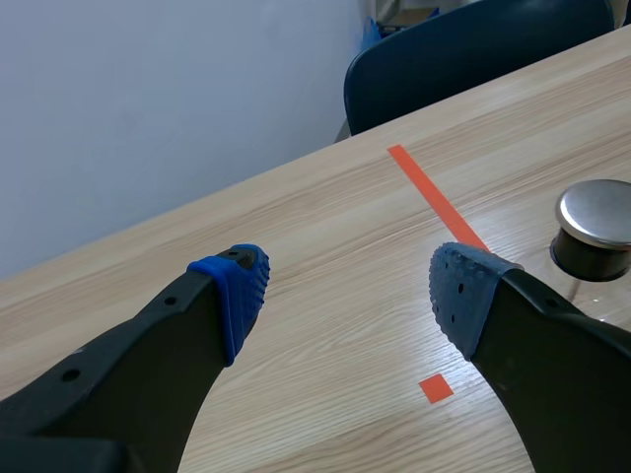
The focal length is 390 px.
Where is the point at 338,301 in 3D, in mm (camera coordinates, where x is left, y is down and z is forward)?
(-20, 58, 395)

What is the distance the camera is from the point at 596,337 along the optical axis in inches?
2.94

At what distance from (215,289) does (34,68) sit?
30.43 inches

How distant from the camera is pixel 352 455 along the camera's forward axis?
0.30 meters

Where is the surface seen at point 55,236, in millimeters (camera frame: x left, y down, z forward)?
(490, -14, 715)

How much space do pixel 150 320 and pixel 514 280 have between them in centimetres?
8.8

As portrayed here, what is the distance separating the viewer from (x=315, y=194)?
1.701ft

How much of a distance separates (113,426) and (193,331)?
0.095 feet

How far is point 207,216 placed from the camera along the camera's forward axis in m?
0.56

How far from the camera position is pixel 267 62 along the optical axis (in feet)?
3.91

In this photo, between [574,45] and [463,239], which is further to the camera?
[574,45]

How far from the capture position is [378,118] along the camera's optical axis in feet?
1.97

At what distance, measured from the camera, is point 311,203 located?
0.51m

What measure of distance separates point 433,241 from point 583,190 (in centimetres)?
20.4

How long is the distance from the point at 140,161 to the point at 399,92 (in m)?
0.57

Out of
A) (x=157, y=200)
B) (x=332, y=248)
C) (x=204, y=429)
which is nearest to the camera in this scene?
(x=204, y=429)

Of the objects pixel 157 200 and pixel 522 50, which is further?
pixel 157 200

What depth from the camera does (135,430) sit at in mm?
78

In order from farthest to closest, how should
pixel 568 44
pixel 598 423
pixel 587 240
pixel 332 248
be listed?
pixel 568 44 → pixel 332 248 → pixel 587 240 → pixel 598 423

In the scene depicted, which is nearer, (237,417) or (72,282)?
(237,417)

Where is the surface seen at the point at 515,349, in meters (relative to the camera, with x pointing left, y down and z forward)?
(-0.050, 0.027, 0.098)

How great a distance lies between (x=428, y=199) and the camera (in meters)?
0.45

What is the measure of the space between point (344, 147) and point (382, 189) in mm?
120
